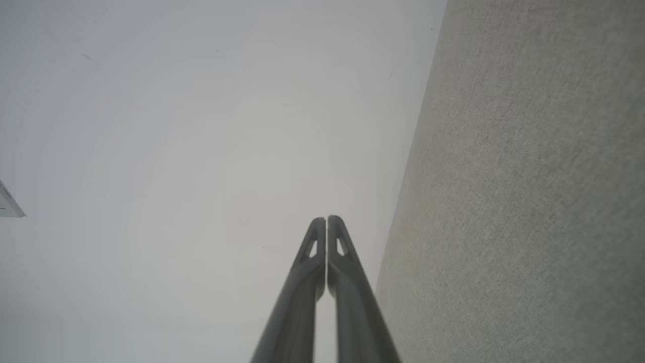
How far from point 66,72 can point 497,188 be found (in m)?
0.68

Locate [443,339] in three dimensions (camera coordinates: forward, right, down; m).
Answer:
(0.249, 0.124, 0.161)

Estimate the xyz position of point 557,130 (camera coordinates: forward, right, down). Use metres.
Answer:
(0.135, 0.133, -0.029)

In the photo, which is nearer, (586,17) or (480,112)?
(586,17)

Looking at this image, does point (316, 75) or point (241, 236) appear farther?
point (241, 236)

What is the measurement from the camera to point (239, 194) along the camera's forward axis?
56.4cm

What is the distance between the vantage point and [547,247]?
0.14m

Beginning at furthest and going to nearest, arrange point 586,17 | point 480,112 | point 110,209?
point 110,209 > point 480,112 > point 586,17

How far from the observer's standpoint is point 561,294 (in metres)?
0.13

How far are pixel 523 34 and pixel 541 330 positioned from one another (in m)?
0.19

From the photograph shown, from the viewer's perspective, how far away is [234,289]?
680mm

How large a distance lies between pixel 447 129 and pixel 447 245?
122 millimetres

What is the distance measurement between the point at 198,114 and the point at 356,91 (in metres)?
0.31

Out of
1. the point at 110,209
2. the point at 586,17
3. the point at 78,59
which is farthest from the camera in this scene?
the point at 110,209

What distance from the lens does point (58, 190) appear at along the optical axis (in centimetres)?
52.5

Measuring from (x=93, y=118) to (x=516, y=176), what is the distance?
665 mm

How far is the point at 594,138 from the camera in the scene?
4.53 inches

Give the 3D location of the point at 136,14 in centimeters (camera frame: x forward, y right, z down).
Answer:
(40.4, -31.8, -28.7)

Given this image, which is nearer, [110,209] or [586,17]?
[586,17]

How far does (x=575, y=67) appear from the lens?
125mm

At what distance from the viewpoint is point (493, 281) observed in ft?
0.59

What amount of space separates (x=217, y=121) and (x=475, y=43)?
441 millimetres

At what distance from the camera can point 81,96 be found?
1.467 feet
